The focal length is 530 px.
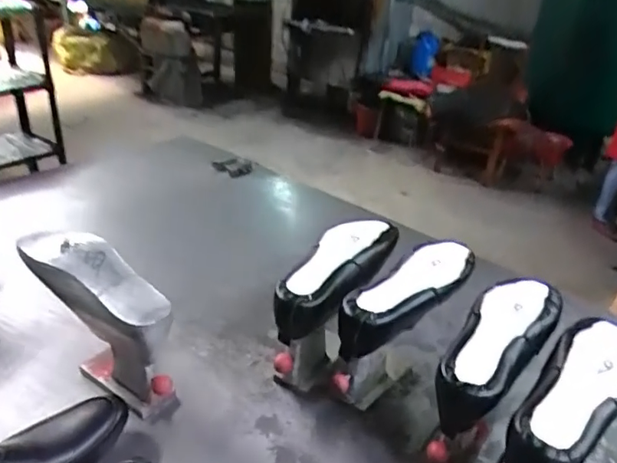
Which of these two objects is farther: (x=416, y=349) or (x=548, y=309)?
(x=416, y=349)

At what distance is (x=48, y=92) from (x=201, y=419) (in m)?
1.318

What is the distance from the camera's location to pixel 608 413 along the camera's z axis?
0.592 meters

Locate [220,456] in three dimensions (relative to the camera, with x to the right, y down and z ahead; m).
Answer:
(-0.114, 0.291, 0.688)

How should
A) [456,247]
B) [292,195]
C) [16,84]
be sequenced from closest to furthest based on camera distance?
[456,247] → [292,195] → [16,84]

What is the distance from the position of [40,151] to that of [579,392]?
166.9 cm

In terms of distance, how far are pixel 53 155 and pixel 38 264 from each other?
1084 millimetres

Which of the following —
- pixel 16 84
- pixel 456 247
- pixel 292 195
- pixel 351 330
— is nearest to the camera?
pixel 351 330

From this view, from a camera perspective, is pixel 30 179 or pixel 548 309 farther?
pixel 30 179

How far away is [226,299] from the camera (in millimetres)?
951

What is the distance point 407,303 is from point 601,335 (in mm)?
247

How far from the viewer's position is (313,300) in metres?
0.705

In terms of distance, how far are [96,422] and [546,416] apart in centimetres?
52.3

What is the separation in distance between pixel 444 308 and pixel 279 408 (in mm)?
392

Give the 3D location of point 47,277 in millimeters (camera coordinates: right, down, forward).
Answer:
(-348, 62, 709)

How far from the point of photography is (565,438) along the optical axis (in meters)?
0.543

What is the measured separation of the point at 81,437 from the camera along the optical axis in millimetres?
632

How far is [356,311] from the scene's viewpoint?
0.700m

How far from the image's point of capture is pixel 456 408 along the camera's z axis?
0.611 meters

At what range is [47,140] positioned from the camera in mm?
1706

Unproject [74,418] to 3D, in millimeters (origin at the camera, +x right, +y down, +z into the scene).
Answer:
(-286, 228, 650)

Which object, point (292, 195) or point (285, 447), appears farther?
point (292, 195)

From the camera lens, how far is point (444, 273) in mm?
798
